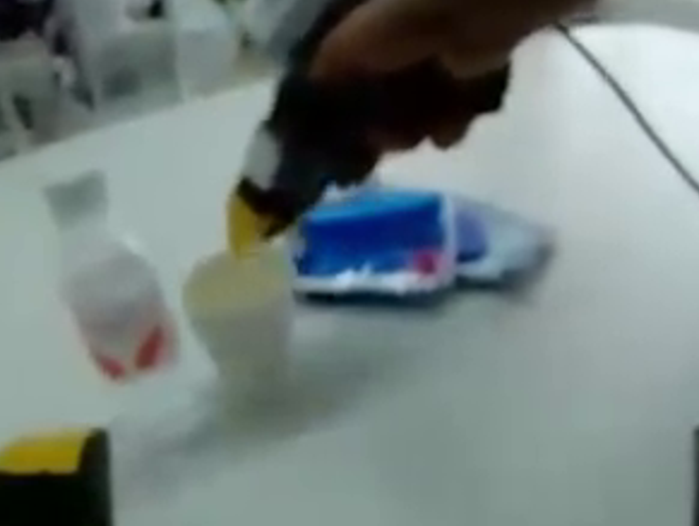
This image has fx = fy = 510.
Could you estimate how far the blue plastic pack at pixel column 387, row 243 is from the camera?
423 mm
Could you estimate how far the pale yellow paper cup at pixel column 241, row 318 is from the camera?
291 mm
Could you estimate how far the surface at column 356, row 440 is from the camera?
296 mm
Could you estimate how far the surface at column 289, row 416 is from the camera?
318 mm
